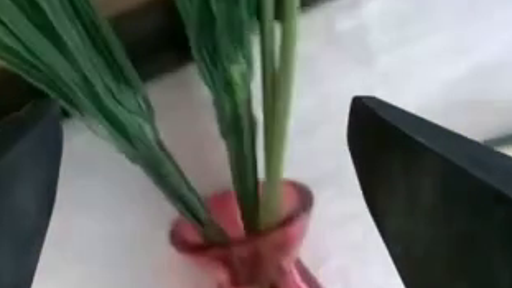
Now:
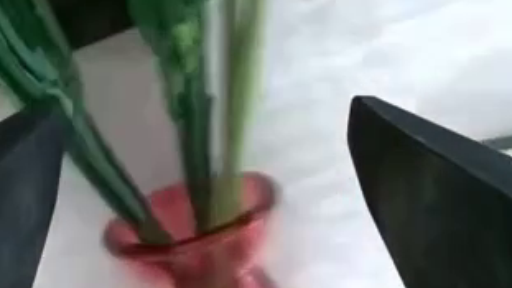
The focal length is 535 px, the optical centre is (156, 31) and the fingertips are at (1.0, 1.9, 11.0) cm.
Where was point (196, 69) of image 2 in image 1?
[244, 96]
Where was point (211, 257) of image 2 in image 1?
[259, 252]
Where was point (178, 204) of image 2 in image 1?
[231, 208]
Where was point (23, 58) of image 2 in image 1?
[114, 92]
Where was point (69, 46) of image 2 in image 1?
[140, 79]
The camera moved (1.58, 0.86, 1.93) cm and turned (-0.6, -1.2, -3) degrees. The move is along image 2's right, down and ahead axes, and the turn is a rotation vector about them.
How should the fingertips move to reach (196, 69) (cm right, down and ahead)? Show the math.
Same point in image 1: (244, 96)
Lens distortion: small
Without the rotation = (244, 96) rotated by (0.6, 1.2, 3) degrees = (252, 95)
Disparity in x = 252 - 196 = 56 px
Pixels from centre = 252 - 156 = 96 px
Depth = (focal length * move right - pixels from centre * move ahead) / disparity = (535 * 1.58 - 96 * 1.93) / 56 = (845.3 - 185.28) / 56 = 660.02 / 56 = 11.8 cm
Right of the camera = (x - centre x) * depth / focal length = (196 - 156) * 11.8 / 535 = 0.9 cm
Down from the camera = (y - centre y) * depth / focal length = (69 - 31) * 11.8 / 535 = 0.8 cm
From the fingertips = (right, down, depth) - fingertips = (0.9, 0.8, 11.8) - (1.0, 1.9, 11.0) = (-0.1, -1.1, 0.8) cm
Between the fingers? maybe
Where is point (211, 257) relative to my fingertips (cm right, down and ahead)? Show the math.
Same point in image 1: (259, 252)
Lens distortion: small
Without the rotation = (259, 252) rotated by (0.6, 1.2, 3) degrees = (259, 252)
Disparity in x = 259 - 211 = 48 px
Pixels from centre = 259 - 156 = 103 px
Depth = (focal length * move right - pixels from centre * move ahead) / disparity = (535 * 1.58 - 103 * 1.93) / 48 = (845.3 - 198.79) / 48 = 646.51 / 48 = 13.5 cm
Right of the camera = (x - centre x) * depth / focal length = (211 - 156) * 13.5 / 535 = 1.4 cm
Down from the camera = (y - centre y) * depth / focal length = (257 - 31) * 13.5 / 535 = 5.7 cm
From the fingertips = (right, down, depth) - fingertips = (1.4, 5.7, 13.5) - (1.0, 1.9, 11.0) = (0.4, 3.8, 2.5) cm
Between the fingers? no
